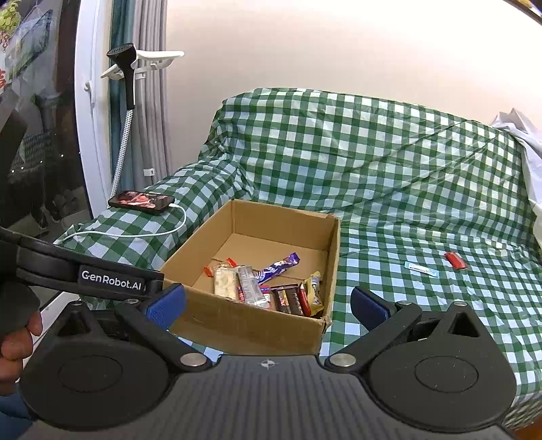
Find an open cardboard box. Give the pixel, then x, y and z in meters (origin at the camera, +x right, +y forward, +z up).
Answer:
(257, 328), at (-0.017, 0.353, -0.150)

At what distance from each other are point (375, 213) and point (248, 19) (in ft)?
3.151

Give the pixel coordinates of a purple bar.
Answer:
(279, 267)

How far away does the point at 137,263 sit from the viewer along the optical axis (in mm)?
425

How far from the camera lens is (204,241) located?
54.4cm

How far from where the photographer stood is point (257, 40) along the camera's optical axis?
0.864m

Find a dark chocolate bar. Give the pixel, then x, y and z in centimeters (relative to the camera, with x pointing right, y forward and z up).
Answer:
[288,301], at (3.6, 46.4, -14.1)

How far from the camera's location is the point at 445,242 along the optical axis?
0.713 metres

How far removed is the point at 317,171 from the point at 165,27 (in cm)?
103.6

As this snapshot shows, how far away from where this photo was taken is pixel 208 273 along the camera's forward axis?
0.542 metres

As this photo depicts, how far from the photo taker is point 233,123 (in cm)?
87.8

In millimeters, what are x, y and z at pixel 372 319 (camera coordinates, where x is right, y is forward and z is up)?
(47, 103, -42)

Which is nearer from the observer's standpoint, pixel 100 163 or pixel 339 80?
pixel 339 80

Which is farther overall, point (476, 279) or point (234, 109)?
point (234, 109)

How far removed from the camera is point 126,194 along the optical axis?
1.841ft

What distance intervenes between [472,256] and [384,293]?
42.6 cm

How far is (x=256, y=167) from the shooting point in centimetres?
88.7

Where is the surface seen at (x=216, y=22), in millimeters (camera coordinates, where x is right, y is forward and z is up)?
(-236, 854, 929)

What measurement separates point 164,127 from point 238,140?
49.7cm

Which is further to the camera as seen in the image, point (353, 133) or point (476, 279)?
point (353, 133)

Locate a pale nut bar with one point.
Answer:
(224,281)

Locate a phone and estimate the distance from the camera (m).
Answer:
[142,202], 0.529 m
